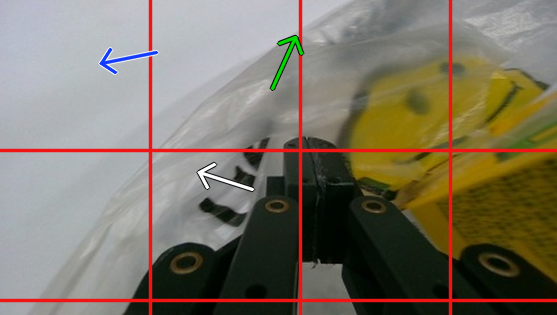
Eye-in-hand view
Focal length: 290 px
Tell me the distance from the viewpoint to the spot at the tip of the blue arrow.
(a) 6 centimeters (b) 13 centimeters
b
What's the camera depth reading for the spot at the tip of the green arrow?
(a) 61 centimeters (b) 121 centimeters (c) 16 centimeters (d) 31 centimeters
c
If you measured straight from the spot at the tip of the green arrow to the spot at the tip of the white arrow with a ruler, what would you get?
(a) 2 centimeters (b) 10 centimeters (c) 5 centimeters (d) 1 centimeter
b
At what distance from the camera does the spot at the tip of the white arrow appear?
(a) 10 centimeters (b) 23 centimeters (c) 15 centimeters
a
